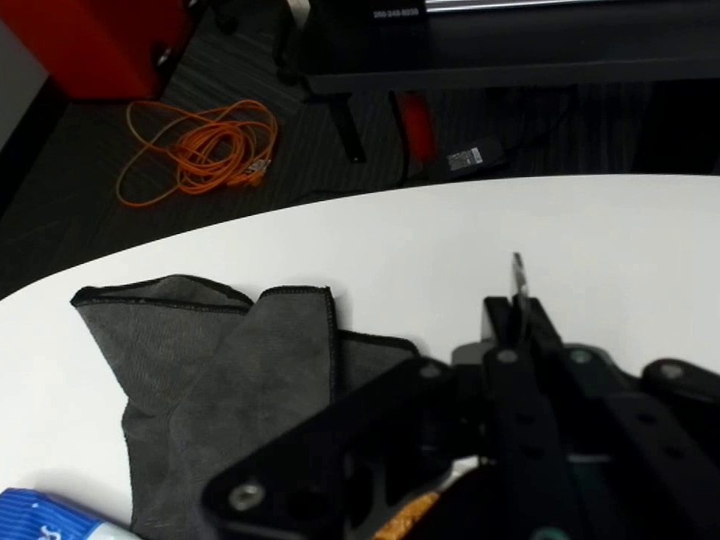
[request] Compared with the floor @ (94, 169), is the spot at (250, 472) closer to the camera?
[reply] yep
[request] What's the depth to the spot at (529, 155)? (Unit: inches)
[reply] 53.2 in
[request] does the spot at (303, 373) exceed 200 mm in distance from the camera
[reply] yep
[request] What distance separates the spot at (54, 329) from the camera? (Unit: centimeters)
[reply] 43.1 cm
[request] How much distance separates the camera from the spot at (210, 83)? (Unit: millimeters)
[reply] 1750 mm
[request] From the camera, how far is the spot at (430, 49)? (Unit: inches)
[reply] 13.9 in
